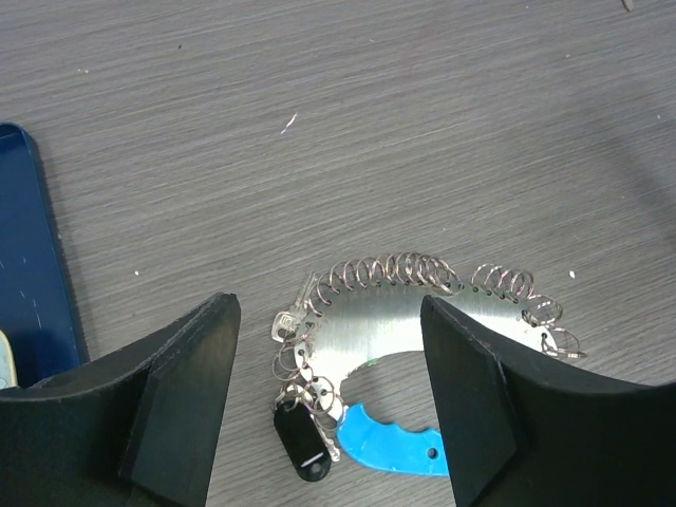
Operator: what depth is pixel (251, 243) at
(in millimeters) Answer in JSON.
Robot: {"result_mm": 292}
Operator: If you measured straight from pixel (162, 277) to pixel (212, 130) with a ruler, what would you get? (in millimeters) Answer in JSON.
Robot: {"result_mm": 122}
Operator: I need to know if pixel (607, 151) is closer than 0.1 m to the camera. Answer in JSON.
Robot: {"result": false}
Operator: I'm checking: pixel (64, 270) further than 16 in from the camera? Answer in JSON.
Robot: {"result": false}
